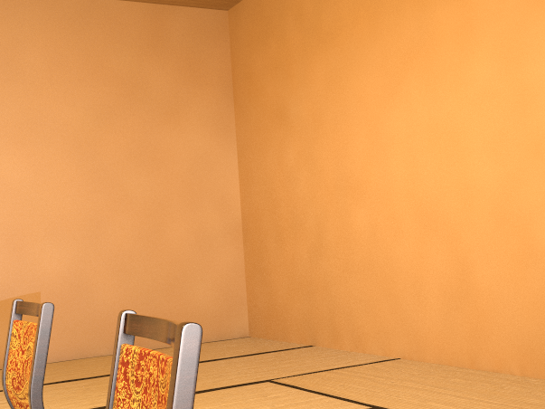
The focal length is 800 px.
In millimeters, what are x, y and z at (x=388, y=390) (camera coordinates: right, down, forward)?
(503, 807, 3451)

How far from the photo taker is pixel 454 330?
394 centimetres

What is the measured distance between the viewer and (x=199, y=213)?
598 cm

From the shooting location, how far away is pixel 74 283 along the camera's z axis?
5534 mm

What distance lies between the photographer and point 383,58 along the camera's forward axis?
4.40 m

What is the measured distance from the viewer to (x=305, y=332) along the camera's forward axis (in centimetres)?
530

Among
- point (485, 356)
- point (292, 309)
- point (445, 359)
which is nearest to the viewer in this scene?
point (485, 356)

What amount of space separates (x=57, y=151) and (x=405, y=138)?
2532 millimetres

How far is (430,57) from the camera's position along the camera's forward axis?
4030mm

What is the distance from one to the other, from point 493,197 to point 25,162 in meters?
3.22

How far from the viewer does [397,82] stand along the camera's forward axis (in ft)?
14.1

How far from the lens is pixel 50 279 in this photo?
5.46 m

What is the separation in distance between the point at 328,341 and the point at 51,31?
111 inches

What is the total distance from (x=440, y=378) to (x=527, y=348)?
417 mm

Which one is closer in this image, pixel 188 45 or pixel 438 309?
pixel 438 309

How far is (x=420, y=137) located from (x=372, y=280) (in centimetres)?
92

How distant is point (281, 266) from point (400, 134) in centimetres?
165

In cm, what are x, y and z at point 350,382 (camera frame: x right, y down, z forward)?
(36, 83, 373)

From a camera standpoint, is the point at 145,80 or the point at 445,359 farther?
the point at 145,80

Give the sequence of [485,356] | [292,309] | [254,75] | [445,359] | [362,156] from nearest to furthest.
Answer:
[485,356] → [445,359] → [362,156] → [292,309] → [254,75]

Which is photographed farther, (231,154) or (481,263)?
(231,154)

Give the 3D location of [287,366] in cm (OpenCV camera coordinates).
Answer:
(9, 89, 438)

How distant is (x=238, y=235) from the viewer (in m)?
6.11
